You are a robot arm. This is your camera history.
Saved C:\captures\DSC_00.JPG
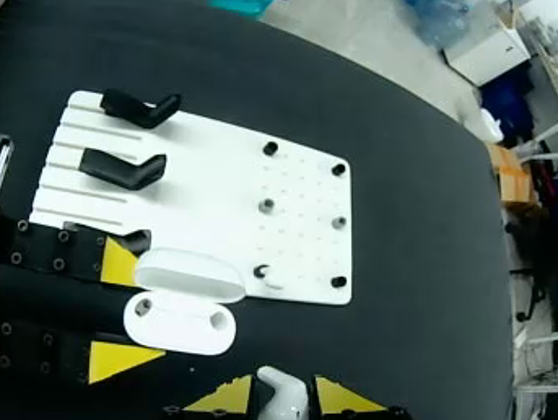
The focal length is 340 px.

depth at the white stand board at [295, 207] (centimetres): 33.0
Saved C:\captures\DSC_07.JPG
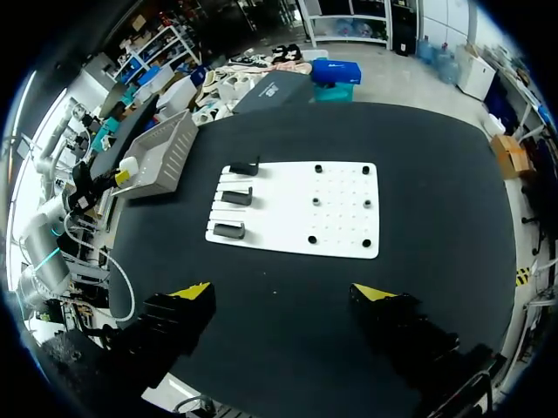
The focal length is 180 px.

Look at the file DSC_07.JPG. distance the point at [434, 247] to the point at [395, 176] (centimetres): 13.7
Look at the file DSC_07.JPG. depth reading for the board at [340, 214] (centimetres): 27.1
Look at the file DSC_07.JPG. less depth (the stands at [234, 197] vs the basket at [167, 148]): stands
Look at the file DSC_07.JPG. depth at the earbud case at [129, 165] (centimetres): 31.1
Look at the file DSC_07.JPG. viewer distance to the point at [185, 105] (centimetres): 127.6
